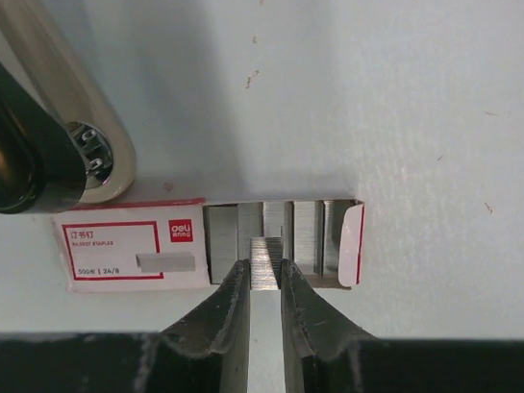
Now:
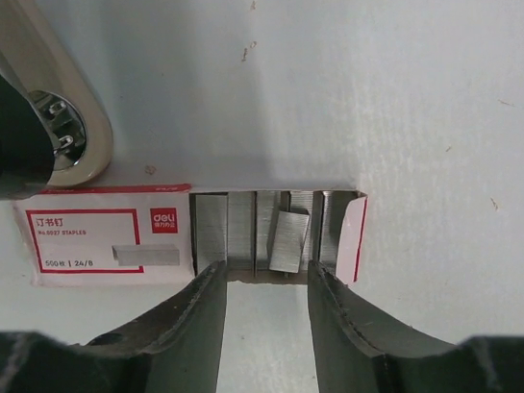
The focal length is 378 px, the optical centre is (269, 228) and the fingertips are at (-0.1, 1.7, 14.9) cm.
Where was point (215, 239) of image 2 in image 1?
[227, 247]
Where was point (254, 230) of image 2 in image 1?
[261, 237]
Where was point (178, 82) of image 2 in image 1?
[191, 109]
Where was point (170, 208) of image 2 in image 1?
[186, 220]
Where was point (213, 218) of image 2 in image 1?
[225, 228]
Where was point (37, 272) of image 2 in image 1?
[71, 279]
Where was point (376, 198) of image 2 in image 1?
[374, 205]
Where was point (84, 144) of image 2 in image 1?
[111, 166]
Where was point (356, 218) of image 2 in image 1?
[354, 224]
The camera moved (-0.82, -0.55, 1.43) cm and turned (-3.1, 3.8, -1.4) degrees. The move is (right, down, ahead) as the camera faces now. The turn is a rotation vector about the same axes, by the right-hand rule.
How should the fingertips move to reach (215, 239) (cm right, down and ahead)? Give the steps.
Same point in image 1: (227, 247)
Lens distortion: small
Corrected for the turn = (227, 247) rotated by (3.1, -3.8, 1.4) degrees = (201, 225)
Parallax in x = 201 - 215 = -14 px
Pixels from centre = 201 - 269 = -68 px
Depth = (focal length * move right - pixels from centre * move ahead) / parallax = (378 * (-0.82) - (-68) * 1.43) / (-14) = (-309.96 - (-97.24)) / (-14) = -212.72 / (-14) = 15.2 cm
Right of the camera = (x - centre x) * depth / focal length = (215 - 269) * 15.2 / 378 = -2.2 cm
Down from the camera = (y - centre y) * depth / focal length = (239 - 228) * 15.2 / 378 = 0.4 cm
From the fingertips = (right, down, depth) - fingertips = (-2.2, 0.4, 15.2) - (-0.1, 1.7, 14.9) = (-2.1, -1.3, 0.3) cm
Would closing now pinch that exact spot? maybe
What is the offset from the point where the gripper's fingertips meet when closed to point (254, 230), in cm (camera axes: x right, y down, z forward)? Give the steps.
Same point in image 1: (261, 237)
Lens distortion: small
Corrected for the turn = (261, 237) rotated by (3.1, -3.8, 1.4) degrees = (236, 216)
Parallax in x = 236 - 254 = -18 px
Pixels from centre = 236 - 269 = -33 px
Depth = (focal length * move right - pixels from centre * move ahead) / parallax = (378 * (-0.82) - (-33) * 1.43) / (-18) = (-309.96 - (-47.19)) / (-18) = -262.77 / (-18) = 14.6 cm
Right of the camera = (x - centre x) * depth / focal length = (254 - 269) * 14.6 / 378 = -0.6 cm
Down from the camera = (y - centre y) * depth / focal length = (230 - 228) * 14.6 / 378 = 0.1 cm
From the fingertips = (right, down, depth) - fingertips = (-0.6, 0.1, 14.6) - (-0.1, 1.7, 14.9) = (-0.5, -1.6, -0.3) cm
Would closing now pinch that exact spot? maybe
